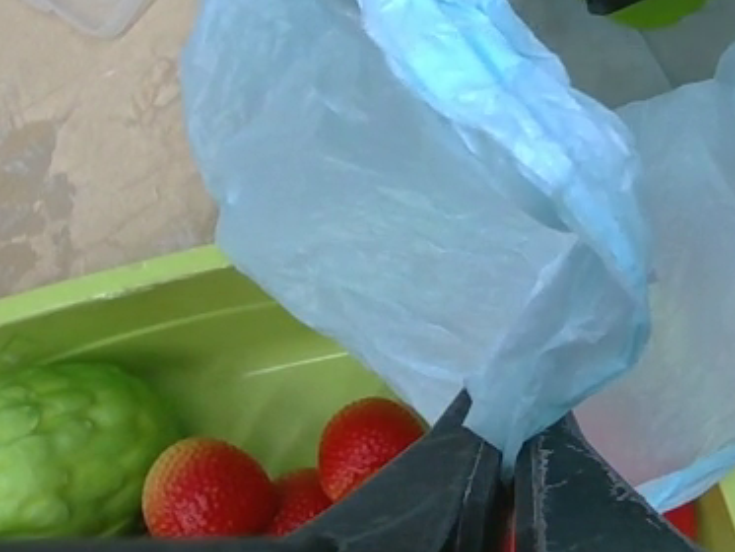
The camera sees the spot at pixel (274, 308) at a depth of 32 cm.
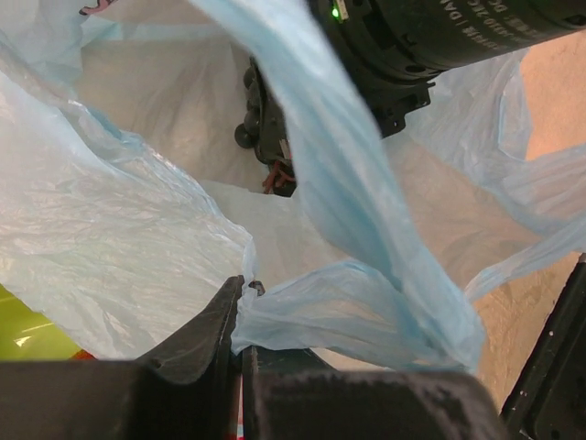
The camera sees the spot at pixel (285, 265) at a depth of 26 cm.
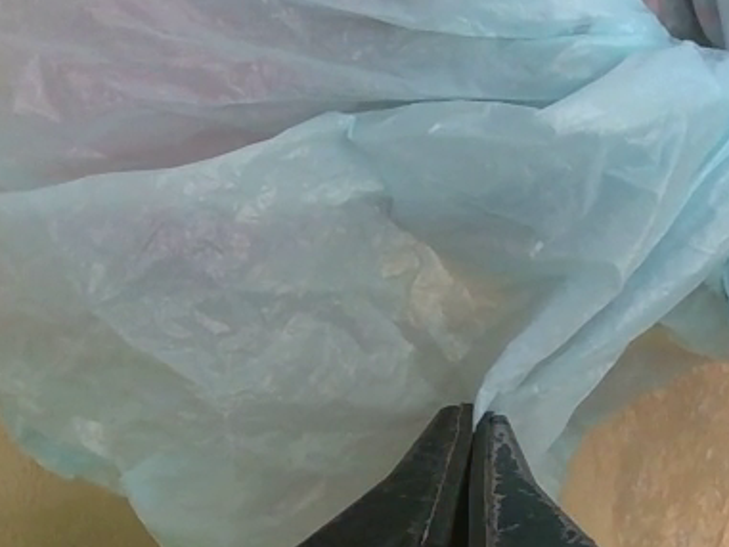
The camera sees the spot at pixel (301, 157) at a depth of 14 cm.
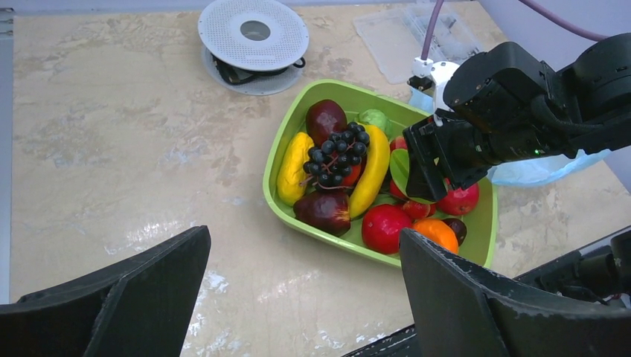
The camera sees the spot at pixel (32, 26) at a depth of 56 cm.
